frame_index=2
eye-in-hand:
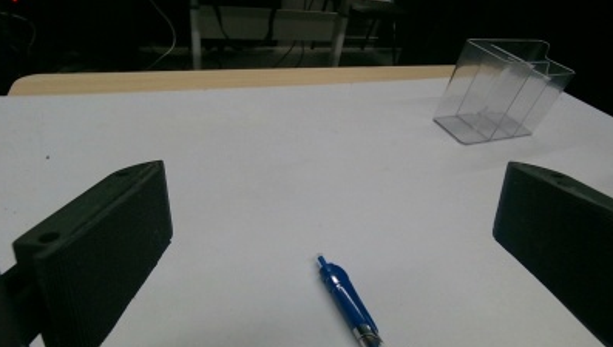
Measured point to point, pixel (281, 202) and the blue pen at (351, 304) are 0.100 m apart.
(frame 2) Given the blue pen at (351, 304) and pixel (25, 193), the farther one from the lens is pixel (25, 193).
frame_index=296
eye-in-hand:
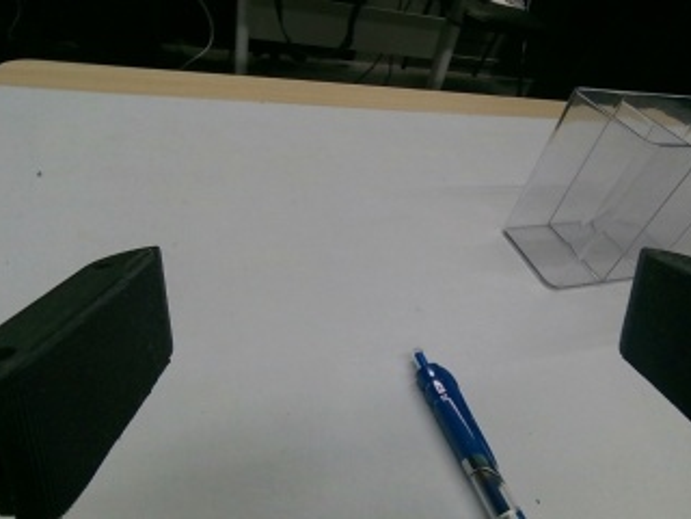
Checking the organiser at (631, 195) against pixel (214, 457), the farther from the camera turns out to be the organiser at (631, 195).
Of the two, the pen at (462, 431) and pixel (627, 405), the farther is pixel (627, 405).
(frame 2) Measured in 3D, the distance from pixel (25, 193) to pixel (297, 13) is 1.183 m.
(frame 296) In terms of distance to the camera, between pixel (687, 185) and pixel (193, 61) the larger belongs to pixel (193, 61).
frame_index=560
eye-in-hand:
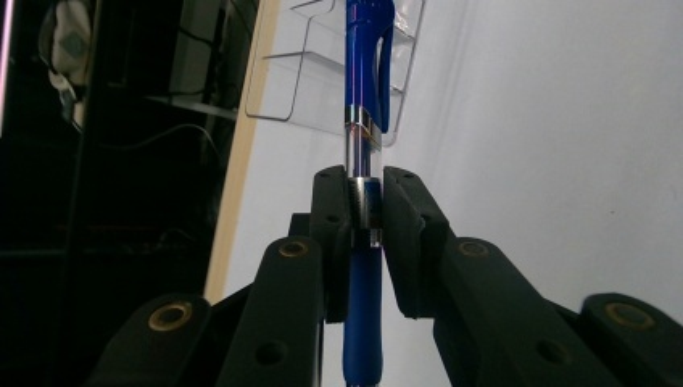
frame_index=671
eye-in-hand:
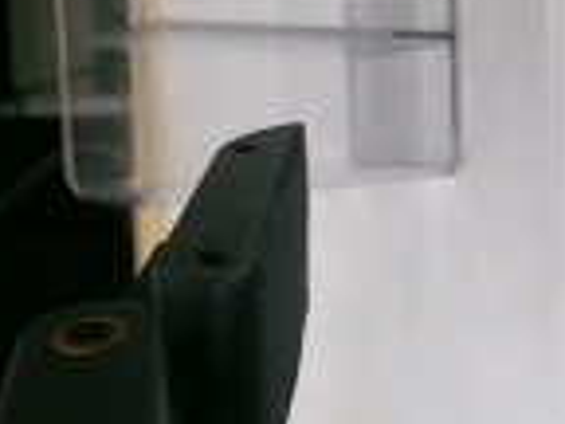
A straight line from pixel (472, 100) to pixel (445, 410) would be 0.104 m long.
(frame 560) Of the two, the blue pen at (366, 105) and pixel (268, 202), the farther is pixel (268, 202).
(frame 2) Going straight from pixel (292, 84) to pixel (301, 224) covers 0.269 m.
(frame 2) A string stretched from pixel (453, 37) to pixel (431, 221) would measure 1.052 m.
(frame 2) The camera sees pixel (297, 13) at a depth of 1.238 m.
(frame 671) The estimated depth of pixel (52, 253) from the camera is 1.664 m.
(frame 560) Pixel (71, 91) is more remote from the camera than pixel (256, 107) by 0.457 m.
